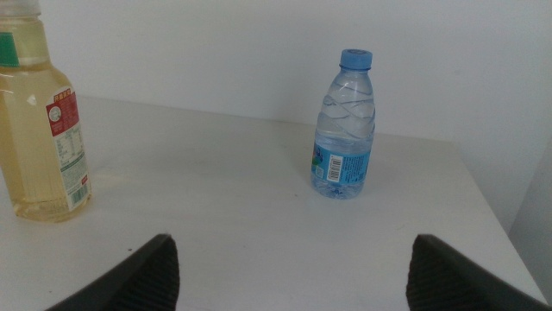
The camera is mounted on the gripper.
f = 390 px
Does the blue cap near (355, 57) need to move down or up in the image so that it reaches the bottle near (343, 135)?
A. up B. down
B
Which direction in the image should the blue cap near (355, 57) move to be in line with the gripper? Select right or left.
A. right B. left
B
With the gripper held still, toward which side of the image should the bottle be moved to come in line with it?
A. right B. left
B
Picture the gripper moving 4.9 in forward the way it points: would its fingertips end up past the bottle?
A. No B. Yes
A
